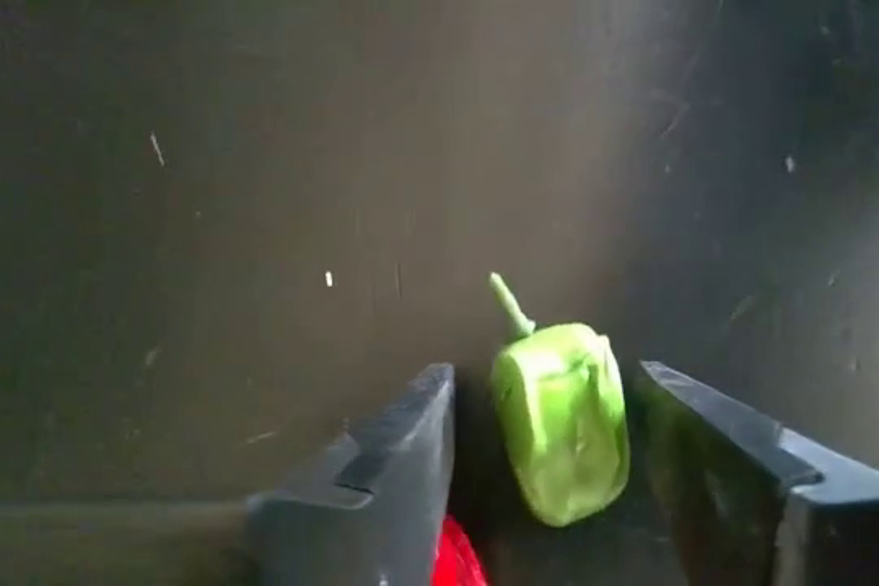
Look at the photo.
| three-part TCP move to the green pepper | Left: 0.1 cm, up: 0.8 cm, back: 0.9 cm |
